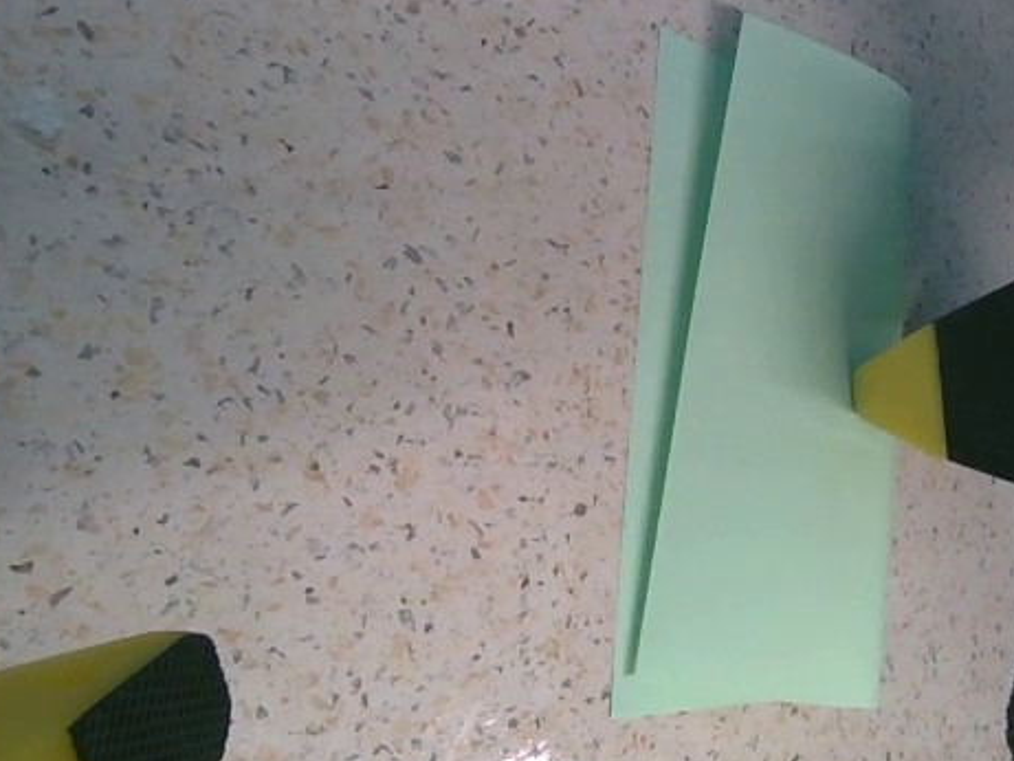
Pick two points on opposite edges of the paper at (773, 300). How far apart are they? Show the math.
Physical size ≈ 21.1 cm
Endpoints: (745, 703), (792, 36)
Size in the image = √((792 - 745)² + (703 - 36)²) = 669 px
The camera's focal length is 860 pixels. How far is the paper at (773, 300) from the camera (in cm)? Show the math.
Depth = focal length × physical size / size in the image = 860 × 21.1 / 669 = 27.1 cm
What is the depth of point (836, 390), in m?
0.283
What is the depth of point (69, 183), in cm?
15.1
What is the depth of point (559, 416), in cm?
21.3
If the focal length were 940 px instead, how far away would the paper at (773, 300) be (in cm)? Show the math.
Depth = focal length × physical size / size in the image = 940 × 21.1 / 669 = 29.6 cm
